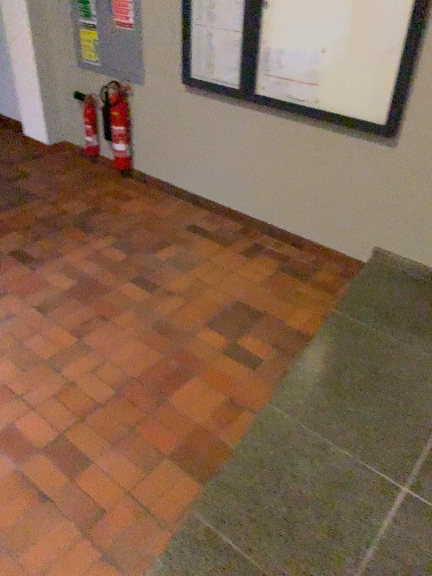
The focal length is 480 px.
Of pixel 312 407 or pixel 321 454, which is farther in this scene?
pixel 312 407

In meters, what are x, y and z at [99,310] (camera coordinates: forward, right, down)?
(2.64, -0.64, 0.16)

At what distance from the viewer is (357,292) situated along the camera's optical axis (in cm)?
260

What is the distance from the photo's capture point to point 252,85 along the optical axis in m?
3.00

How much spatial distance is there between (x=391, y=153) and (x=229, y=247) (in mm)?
1148

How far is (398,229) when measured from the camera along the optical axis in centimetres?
277

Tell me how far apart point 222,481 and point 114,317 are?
3.95 feet

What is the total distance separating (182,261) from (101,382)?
1082 millimetres

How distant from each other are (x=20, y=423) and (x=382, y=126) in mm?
2303

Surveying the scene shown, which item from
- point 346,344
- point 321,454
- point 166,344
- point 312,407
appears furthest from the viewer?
point 166,344

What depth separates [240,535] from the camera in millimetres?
1508

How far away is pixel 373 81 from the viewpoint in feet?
8.23

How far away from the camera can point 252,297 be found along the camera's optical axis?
278cm

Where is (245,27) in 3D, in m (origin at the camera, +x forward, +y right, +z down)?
(2.87, 0.18, -1.52)

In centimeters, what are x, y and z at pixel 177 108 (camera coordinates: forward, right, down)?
(351, -27, -127)

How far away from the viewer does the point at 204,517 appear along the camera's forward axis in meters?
1.55

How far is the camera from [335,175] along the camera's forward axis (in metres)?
2.90

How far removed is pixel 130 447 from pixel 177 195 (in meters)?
2.31

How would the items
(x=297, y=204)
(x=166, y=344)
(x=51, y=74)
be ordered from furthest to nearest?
(x=51, y=74) > (x=297, y=204) > (x=166, y=344)

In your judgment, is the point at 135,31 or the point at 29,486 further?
the point at 135,31

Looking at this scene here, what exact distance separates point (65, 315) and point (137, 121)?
6.23 feet

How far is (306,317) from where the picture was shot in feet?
8.65

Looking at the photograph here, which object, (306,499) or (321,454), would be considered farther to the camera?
(321,454)
